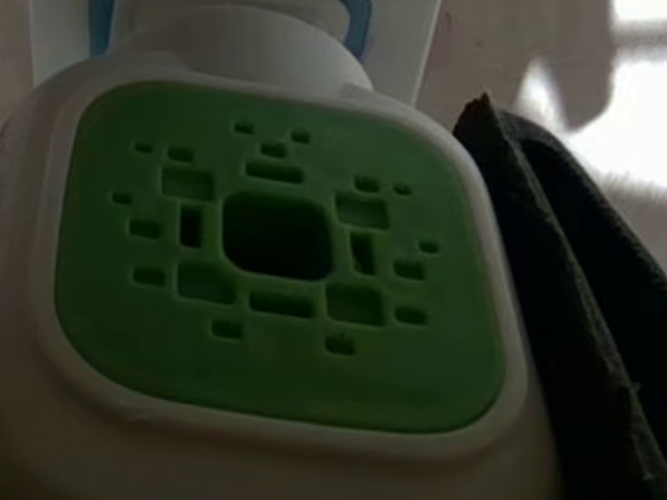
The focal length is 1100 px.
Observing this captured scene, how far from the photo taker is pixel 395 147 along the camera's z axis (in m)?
0.097

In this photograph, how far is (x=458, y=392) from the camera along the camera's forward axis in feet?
0.270

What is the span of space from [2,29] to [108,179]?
0.366 ft

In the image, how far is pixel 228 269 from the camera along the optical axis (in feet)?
0.270

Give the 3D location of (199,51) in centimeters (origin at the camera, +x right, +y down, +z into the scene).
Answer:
(-1.4, -2.1, 11.2)

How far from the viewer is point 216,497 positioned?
0.241 ft

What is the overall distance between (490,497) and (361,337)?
14mm

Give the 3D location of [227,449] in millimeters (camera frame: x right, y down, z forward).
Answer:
(-7, 13, 75)

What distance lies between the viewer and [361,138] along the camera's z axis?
96 mm

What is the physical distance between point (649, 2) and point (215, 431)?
149 millimetres

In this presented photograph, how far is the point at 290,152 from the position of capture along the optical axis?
93 mm

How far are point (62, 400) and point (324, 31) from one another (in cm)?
7.0

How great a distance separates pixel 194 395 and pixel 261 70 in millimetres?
45

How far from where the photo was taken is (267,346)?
3.13 inches

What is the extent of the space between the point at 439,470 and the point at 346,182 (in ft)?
0.083

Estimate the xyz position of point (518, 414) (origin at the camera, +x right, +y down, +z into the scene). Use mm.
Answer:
(13, 12, 83)

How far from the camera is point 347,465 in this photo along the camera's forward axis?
0.076 metres

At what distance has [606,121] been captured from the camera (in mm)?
214
